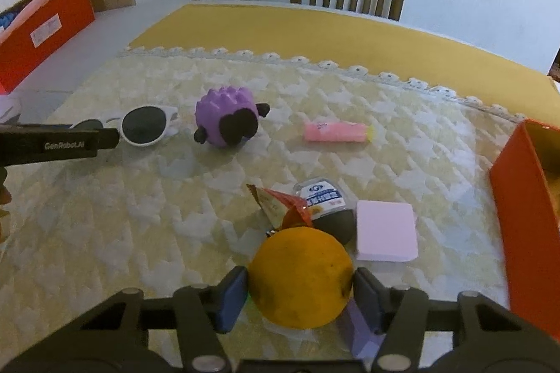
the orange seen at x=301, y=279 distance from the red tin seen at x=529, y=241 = 16.3 cm
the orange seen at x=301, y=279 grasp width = 4.4 cm
